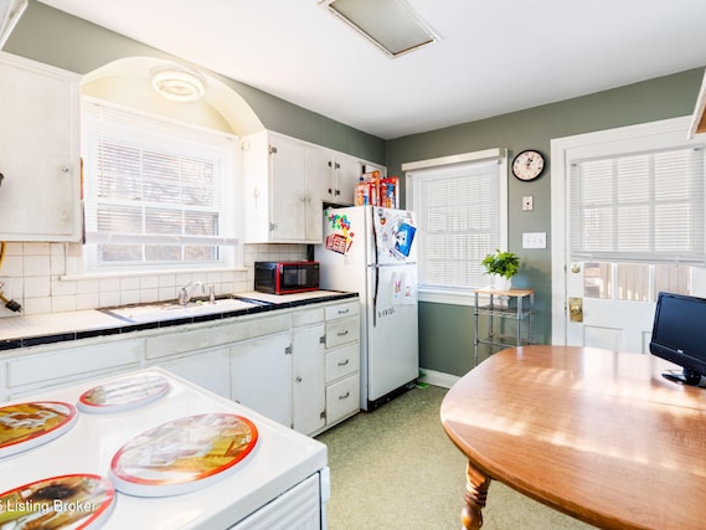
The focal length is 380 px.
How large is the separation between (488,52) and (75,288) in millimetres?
2794

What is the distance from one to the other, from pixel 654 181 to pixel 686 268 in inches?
25.3

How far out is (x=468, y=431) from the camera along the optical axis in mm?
1126

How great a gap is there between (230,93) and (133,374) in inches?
85.5

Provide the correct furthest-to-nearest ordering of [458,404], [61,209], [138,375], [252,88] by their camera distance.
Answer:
[252,88] → [61,209] → [458,404] → [138,375]

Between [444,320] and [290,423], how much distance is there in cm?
182

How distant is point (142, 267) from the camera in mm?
2467

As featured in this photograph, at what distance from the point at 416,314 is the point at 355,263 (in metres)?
0.93

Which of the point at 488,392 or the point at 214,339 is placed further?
the point at 214,339

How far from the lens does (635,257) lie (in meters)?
2.74

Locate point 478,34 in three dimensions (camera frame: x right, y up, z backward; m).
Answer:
(0.70, 1.29, -2.10)

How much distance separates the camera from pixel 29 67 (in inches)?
69.3

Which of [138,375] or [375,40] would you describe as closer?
[138,375]

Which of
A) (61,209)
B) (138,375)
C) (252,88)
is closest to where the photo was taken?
(138,375)

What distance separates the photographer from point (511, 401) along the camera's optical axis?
1.32 metres

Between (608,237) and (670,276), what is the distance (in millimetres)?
460

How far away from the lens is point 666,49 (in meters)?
2.25

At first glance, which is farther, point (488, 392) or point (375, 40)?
point (375, 40)

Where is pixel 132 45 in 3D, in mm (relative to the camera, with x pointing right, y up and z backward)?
(-1267, 1259, -2155)

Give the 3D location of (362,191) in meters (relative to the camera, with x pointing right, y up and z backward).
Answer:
(0.09, 0.64, -3.30)

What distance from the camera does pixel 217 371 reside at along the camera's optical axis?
81.9 inches

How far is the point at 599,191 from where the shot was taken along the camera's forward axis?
288 centimetres

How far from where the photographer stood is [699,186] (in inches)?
99.0
